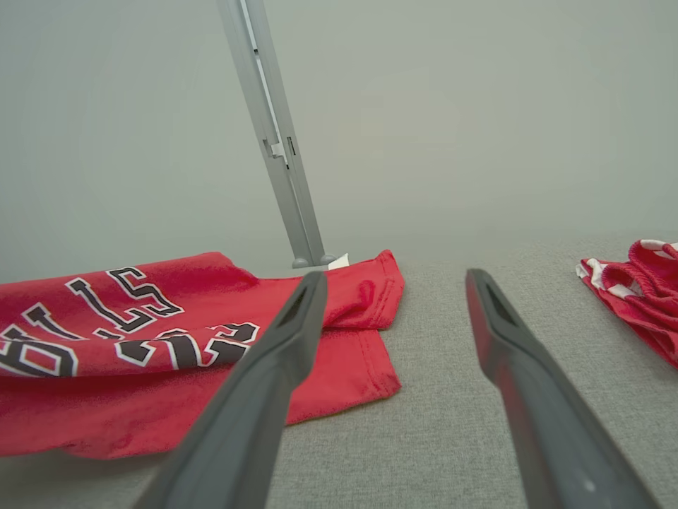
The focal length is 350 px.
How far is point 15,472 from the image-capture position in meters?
0.266

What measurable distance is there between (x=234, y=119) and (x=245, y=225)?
0.225m

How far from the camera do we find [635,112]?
55.8 cm

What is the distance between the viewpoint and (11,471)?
267 millimetres

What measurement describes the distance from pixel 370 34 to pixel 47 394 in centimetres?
63.1

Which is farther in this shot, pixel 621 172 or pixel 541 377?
pixel 621 172

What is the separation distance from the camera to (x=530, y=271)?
35.4cm

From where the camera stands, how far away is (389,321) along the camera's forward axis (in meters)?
0.313

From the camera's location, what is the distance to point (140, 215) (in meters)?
0.833

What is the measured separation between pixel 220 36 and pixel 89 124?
1.121 ft

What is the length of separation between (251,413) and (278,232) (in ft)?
2.427

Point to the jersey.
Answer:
(144, 340)

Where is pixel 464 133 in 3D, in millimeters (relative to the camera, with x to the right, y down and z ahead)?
(236, -229, 630)

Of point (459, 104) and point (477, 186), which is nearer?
point (459, 104)

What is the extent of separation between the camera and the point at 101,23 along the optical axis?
65.9 centimetres

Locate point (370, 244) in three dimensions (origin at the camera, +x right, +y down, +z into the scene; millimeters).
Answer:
(70, -21, 771)

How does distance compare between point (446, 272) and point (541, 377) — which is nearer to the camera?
point (541, 377)

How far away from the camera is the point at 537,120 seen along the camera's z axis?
0.597m
